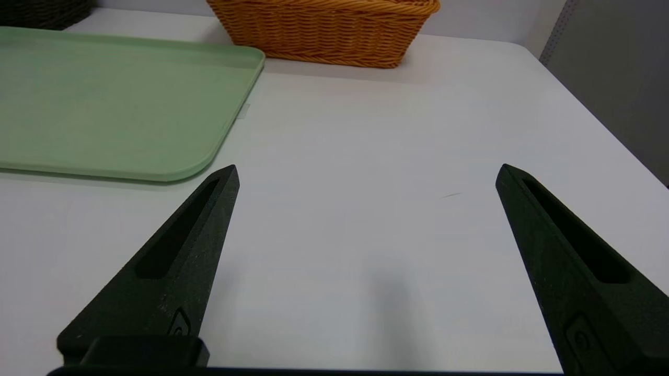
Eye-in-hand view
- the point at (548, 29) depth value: 56.3cm
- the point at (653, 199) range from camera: 29.2cm
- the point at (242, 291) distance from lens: 20.2cm
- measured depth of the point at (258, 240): 23.1cm
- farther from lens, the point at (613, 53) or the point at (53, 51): the point at (613, 53)
